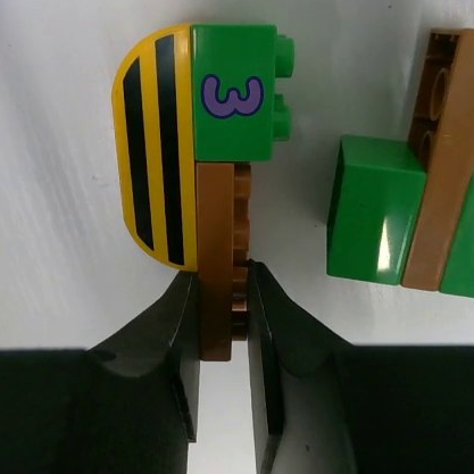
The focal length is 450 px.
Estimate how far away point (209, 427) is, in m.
0.190
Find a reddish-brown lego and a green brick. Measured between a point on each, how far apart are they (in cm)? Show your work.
Reddish-brown lego: at (470, 64), depth: about 9.4 cm
Green brick: at (238, 53), depth: about 9.9 cm
Offset across the image: about 4.9 cm
Depth offset = 9.9 - 9.4 = 0.5 cm
Distance = sqrt(offset across the image^2 + depth offset^2) = sqrt(4.9^2 + 0.5^2) = 4.9 cm
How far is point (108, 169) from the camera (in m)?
0.153
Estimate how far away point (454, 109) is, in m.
0.097
